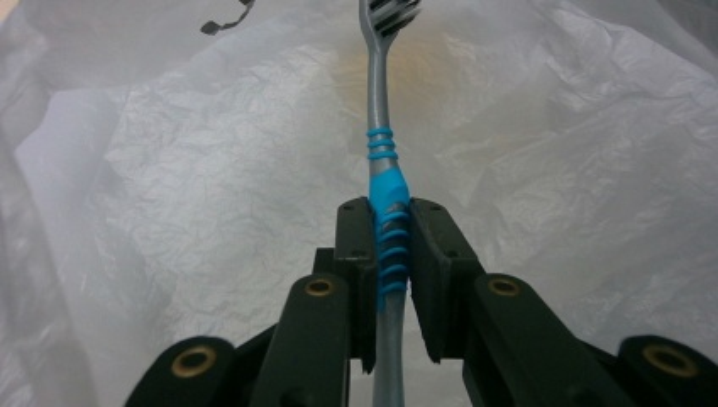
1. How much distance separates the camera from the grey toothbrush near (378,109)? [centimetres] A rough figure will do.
11 cm.
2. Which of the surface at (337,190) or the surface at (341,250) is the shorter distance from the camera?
The surface at (341,250).
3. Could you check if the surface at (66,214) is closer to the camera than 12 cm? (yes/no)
No.
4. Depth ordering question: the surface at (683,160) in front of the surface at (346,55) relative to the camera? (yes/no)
Yes.
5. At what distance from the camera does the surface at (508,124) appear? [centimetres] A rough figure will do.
22 cm.
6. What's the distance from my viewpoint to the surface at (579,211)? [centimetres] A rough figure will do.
20 cm.
